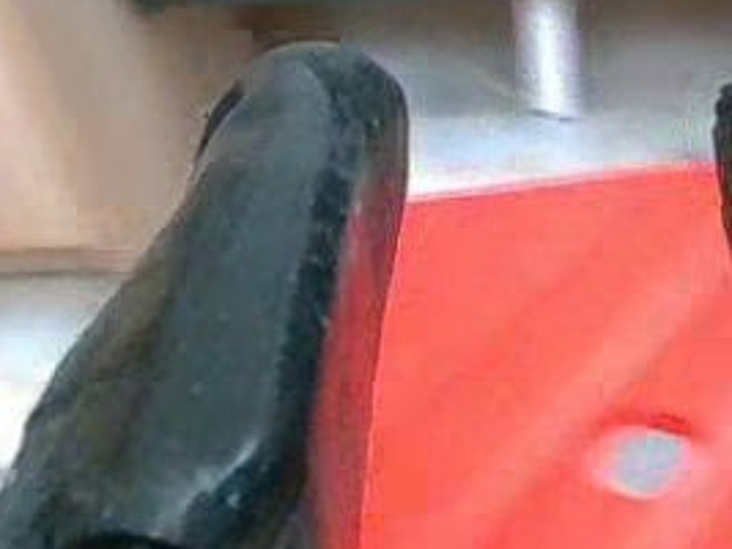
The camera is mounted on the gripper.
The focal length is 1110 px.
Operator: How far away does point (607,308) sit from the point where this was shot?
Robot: 0.358 meters.
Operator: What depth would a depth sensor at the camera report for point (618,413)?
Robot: 0.328 meters.
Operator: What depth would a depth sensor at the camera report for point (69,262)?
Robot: 0.968 meters.
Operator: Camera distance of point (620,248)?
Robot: 0.376 meters.
